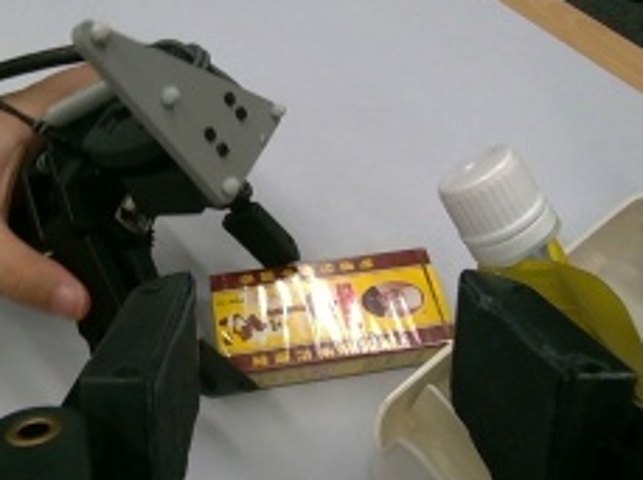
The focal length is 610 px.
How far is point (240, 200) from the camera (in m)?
0.300
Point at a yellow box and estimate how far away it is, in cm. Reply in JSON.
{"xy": [318, 321], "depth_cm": 31.3}
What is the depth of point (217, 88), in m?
0.205
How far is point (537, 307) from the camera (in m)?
0.086
